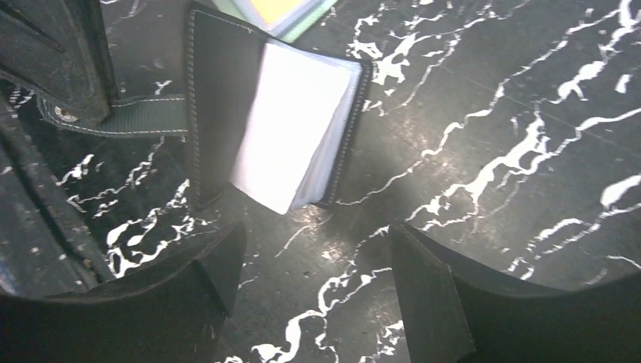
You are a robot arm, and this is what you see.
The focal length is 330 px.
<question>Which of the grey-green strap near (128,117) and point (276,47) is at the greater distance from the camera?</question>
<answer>point (276,47)</answer>
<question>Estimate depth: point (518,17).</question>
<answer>roughly 8.0 in</answer>
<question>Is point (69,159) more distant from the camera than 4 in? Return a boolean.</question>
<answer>true</answer>
